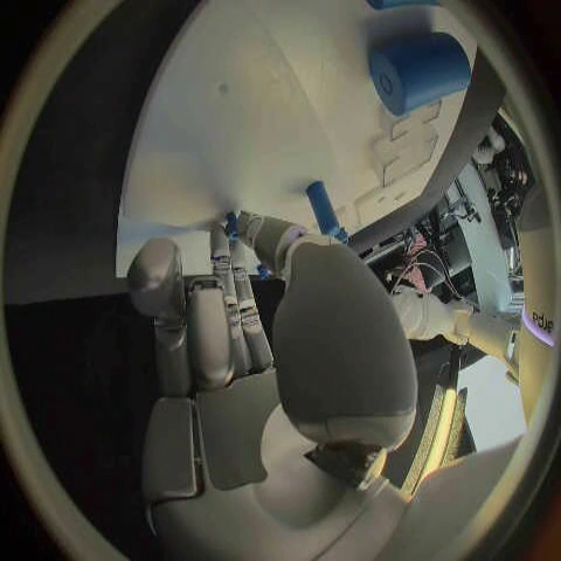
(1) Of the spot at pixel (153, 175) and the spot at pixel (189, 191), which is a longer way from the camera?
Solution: the spot at pixel (189, 191)
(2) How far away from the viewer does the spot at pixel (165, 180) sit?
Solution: 0.07 meters
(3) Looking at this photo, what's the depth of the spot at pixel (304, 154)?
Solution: 0.10 meters
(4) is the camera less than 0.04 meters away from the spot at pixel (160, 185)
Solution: no
